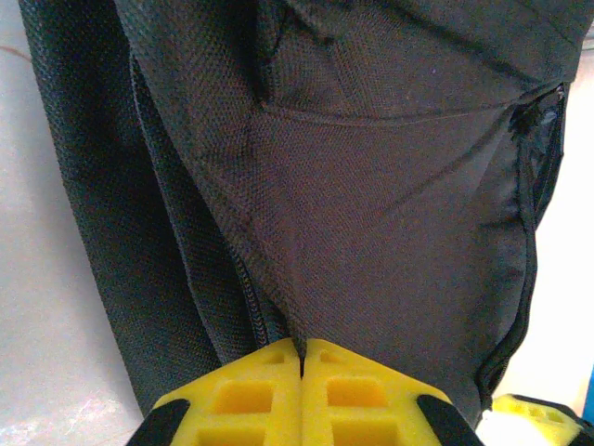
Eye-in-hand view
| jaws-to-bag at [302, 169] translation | Left by 0.0 cm, up by 3.2 cm and forward by 5.9 cm. |
